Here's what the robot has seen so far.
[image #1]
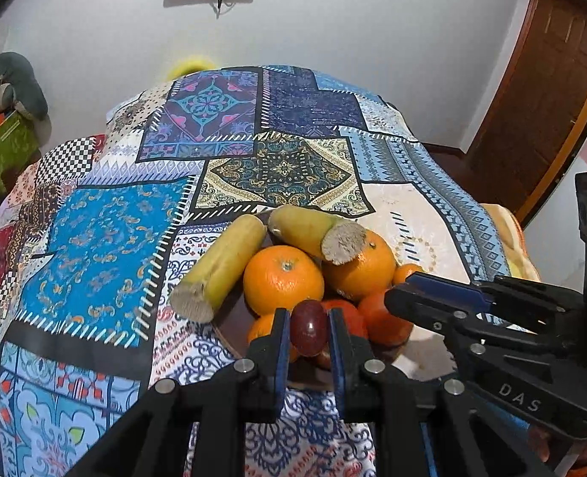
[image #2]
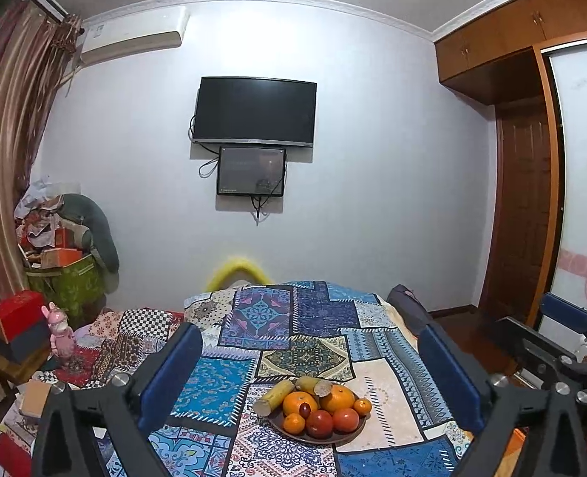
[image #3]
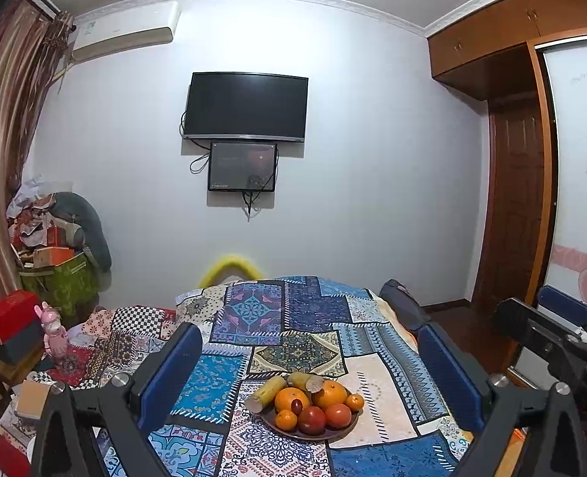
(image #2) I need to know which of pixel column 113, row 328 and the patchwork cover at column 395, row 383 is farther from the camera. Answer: pixel column 113, row 328
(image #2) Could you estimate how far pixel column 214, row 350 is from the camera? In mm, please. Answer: 643
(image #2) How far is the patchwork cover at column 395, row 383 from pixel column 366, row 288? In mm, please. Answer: 1373
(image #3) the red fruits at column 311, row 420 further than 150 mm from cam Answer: Yes.
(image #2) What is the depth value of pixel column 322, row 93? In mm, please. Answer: 1527
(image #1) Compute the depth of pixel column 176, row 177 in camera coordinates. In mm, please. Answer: 359
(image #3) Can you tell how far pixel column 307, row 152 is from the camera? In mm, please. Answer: 1589
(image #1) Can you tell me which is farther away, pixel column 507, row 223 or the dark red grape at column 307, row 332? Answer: pixel column 507, row 223
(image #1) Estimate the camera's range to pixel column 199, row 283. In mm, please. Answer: 157
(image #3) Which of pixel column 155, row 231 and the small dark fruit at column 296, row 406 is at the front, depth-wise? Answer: small dark fruit at column 296, row 406
